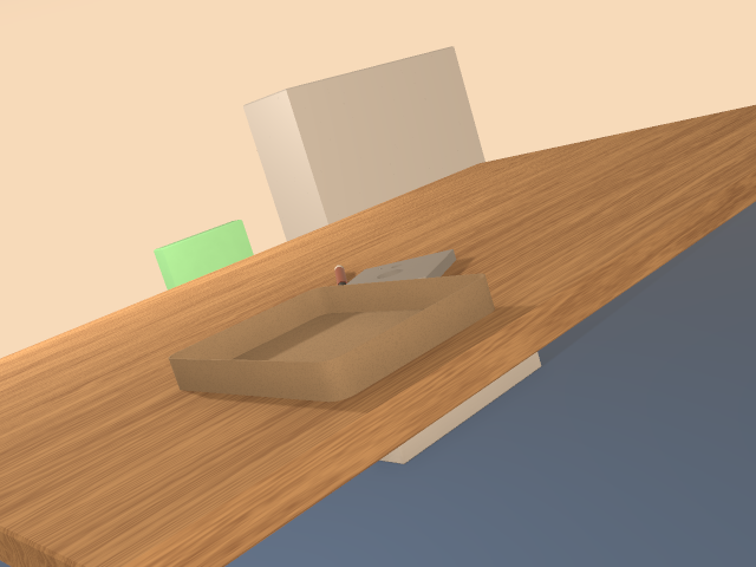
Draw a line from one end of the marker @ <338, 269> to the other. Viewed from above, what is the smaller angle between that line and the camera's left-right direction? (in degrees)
about 85 deg
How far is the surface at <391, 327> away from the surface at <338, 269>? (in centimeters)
about 40.2 cm
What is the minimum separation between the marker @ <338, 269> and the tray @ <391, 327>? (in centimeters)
about 6.8 cm
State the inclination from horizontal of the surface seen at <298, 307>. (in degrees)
about 90 deg
